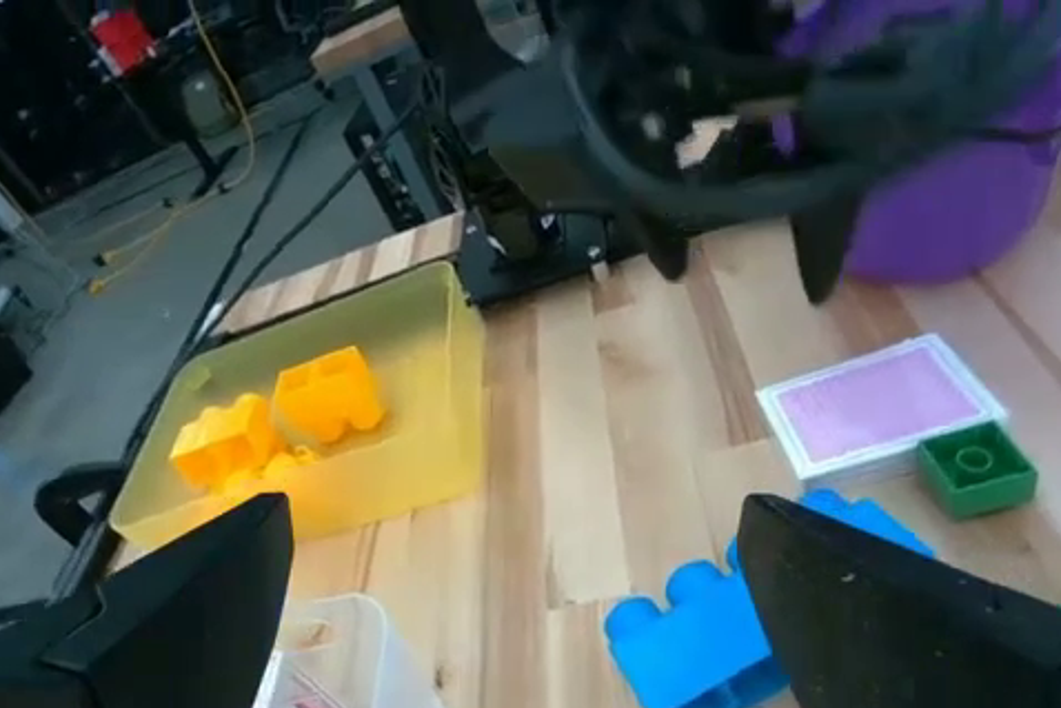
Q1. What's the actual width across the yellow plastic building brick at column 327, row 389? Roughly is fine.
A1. 69 millimetres

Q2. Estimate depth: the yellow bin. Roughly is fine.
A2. 433 millimetres

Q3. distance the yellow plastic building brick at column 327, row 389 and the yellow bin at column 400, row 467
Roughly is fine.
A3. 111 millimetres

